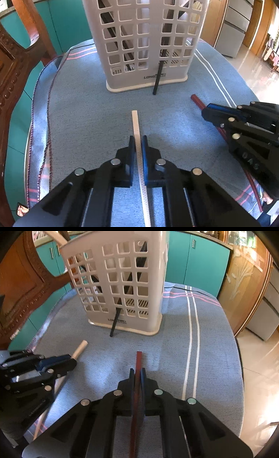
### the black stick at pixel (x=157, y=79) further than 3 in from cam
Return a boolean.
true

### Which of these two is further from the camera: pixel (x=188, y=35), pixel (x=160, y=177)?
pixel (x=188, y=35)

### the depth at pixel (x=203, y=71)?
7 in

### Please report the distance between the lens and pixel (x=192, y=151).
5 in

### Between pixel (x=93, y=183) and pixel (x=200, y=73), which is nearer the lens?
pixel (x=93, y=183)

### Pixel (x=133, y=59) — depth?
5 in

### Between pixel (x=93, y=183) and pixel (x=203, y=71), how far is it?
9 in

